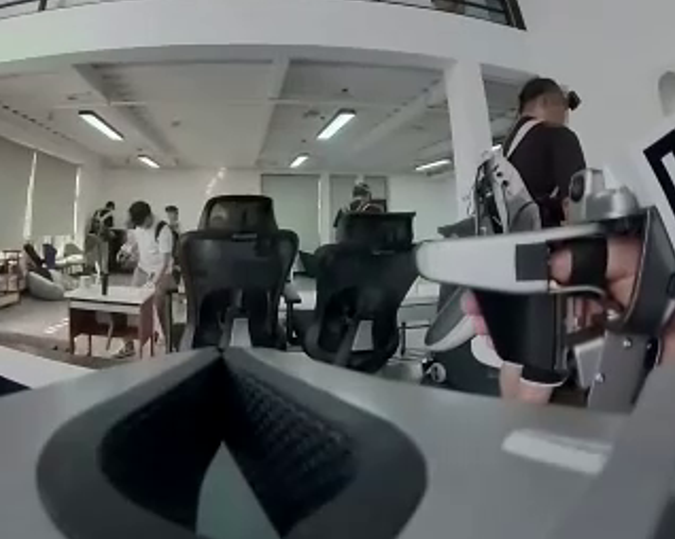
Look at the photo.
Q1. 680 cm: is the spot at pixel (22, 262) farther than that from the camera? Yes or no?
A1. No

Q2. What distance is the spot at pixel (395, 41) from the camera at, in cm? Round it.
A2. 224 cm

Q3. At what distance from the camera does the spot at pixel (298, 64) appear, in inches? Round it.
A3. 108 in

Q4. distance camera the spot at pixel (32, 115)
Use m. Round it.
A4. 2.79 m

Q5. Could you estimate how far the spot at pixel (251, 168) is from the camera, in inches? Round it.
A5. 227 in

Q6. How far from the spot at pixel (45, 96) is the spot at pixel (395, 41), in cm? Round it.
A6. 395 cm

